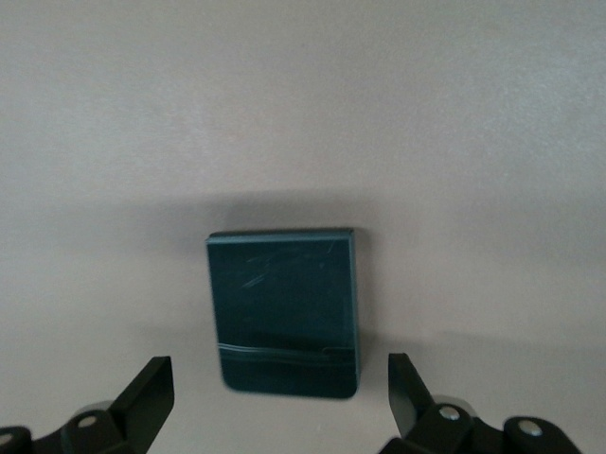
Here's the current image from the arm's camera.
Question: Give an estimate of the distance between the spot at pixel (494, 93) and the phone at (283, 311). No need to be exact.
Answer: 13 cm.

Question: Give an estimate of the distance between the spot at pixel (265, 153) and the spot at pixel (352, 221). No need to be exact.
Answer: 5 cm.

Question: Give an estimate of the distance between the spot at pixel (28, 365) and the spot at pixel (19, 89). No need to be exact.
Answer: 17 cm.

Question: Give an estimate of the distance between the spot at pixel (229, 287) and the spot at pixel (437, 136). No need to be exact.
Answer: 12 cm.

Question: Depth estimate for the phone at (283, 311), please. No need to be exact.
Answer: 17 cm.

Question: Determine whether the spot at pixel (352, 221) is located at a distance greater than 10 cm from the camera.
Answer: Yep.

